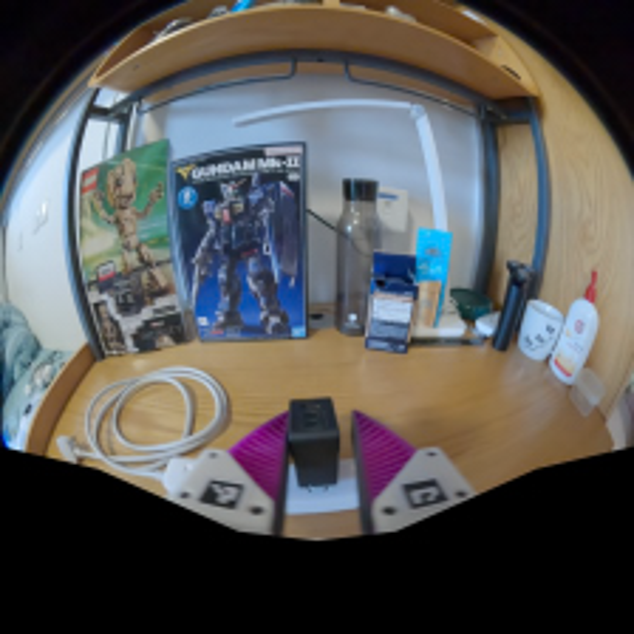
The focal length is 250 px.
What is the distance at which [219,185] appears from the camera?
278mm

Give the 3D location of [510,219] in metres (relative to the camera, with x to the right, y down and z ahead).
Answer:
(0.461, -0.231, 0.415)

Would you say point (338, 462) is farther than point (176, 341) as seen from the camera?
No

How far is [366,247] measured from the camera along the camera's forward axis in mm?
357

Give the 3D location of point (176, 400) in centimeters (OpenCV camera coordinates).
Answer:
(-18.4, 11.0, 27.3)

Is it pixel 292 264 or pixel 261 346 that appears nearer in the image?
pixel 292 264

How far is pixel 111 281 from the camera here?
0.989ft

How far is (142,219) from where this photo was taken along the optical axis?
0.964 feet

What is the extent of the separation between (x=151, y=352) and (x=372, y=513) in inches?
17.31

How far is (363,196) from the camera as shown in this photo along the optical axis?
331 millimetres

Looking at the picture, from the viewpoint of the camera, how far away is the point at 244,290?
1.174 feet

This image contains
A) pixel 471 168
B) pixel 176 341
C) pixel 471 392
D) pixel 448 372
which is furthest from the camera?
pixel 471 168

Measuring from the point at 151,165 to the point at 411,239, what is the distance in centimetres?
54.7

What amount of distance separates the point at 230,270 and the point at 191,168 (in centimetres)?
16.4

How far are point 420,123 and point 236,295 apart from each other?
425 mm

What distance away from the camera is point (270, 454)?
0.103 metres

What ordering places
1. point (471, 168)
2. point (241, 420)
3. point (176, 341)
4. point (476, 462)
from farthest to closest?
point (471, 168), point (176, 341), point (241, 420), point (476, 462)

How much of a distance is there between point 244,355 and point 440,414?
0.290 metres

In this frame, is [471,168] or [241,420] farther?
[471,168]

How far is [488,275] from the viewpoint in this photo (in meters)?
0.530

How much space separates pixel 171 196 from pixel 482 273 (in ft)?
2.266

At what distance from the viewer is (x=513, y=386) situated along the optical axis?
27.4 cm

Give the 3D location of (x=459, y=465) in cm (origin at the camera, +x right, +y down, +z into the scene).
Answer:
(14.6, 15.3, 18.5)
